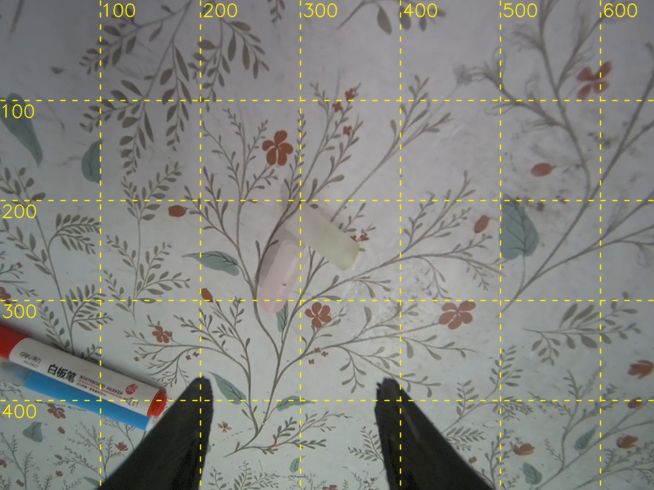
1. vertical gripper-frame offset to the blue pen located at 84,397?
down by 9.4 cm
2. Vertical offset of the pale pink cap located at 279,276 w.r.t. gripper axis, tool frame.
up by 0.5 cm
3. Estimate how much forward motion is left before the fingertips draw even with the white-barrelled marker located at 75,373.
6.8 cm
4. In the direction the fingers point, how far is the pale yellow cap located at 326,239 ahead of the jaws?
6.0 cm
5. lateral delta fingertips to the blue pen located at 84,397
left by 14.8 cm
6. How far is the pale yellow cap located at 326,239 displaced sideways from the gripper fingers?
right by 1.7 cm
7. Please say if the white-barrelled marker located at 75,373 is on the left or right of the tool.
left
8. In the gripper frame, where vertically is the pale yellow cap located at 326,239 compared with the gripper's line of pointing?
up by 2.5 cm
